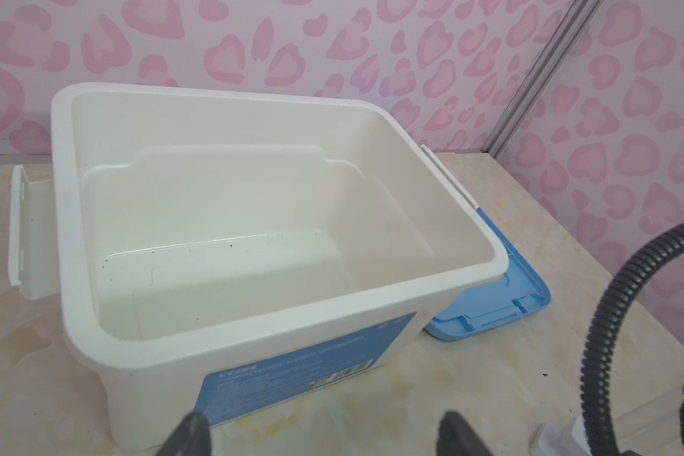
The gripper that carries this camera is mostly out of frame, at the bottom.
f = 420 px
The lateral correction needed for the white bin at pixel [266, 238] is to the left.
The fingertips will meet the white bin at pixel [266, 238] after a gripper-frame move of 2.3 inches left, 7.3 inches down and 14.7 inches forward.
